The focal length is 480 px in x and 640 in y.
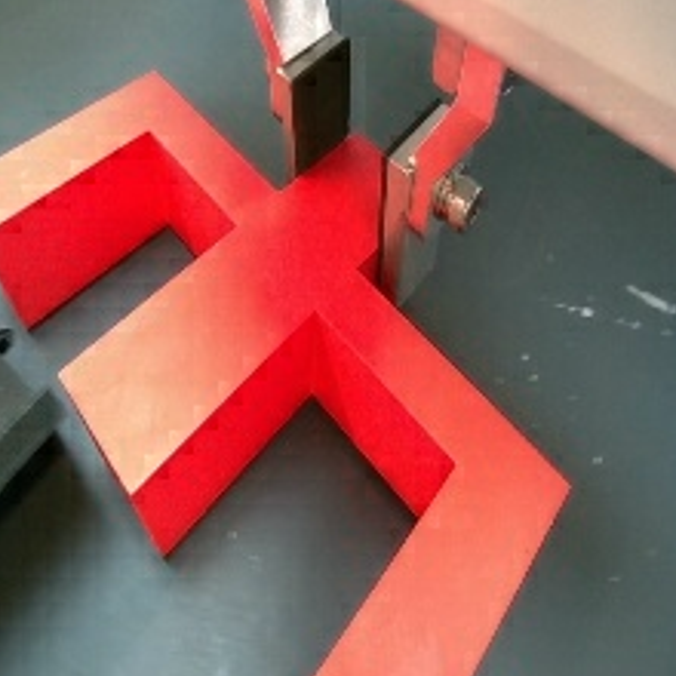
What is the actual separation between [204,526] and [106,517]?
1.05 inches

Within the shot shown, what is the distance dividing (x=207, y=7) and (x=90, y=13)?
0.186ft

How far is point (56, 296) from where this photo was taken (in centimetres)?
15.5

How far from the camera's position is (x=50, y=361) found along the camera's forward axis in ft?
0.488

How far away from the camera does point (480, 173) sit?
8.09 inches

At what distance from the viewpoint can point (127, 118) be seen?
6.13 inches

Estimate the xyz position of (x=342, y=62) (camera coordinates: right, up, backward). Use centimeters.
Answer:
(0.1, 6.5, -14.9)

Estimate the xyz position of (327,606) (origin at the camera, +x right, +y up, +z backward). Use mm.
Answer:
(-3, -53, -125)

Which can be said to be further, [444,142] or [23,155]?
[23,155]

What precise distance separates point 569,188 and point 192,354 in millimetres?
169

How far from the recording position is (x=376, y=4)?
259 millimetres

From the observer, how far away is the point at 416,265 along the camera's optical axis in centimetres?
14.9

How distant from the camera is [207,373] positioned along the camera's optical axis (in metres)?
0.121

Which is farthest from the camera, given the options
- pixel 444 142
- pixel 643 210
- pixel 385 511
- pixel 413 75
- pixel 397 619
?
pixel 413 75

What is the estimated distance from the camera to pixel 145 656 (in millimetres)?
116

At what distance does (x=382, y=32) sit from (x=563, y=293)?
0.463 ft

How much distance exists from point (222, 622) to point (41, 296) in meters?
0.096

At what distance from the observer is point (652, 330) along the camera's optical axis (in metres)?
0.176

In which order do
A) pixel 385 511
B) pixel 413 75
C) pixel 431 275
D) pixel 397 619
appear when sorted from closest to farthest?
pixel 397 619 → pixel 385 511 → pixel 431 275 → pixel 413 75

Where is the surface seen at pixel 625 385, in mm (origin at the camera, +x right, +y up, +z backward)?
(99, -12, -164)

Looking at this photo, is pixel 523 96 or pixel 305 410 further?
pixel 523 96

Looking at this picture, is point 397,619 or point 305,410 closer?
point 397,619
